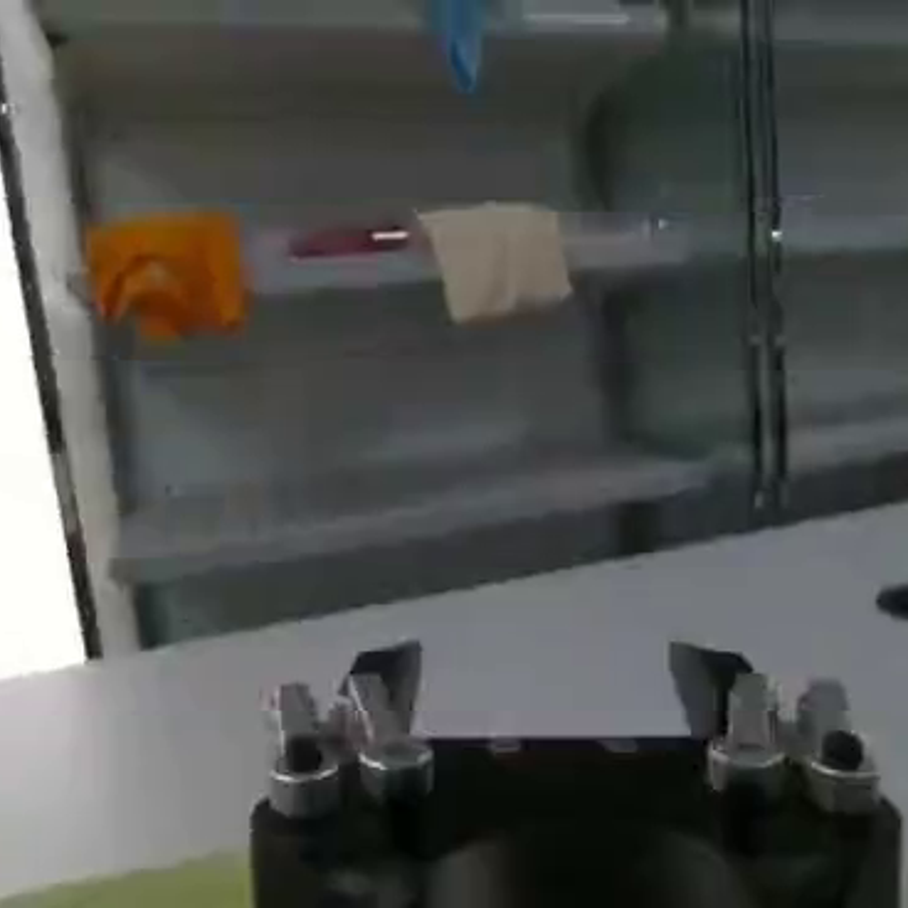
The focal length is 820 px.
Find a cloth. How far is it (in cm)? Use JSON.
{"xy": [492, 240], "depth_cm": 116.4}
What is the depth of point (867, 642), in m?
0.477
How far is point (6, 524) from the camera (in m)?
1.543
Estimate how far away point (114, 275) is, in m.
1.007
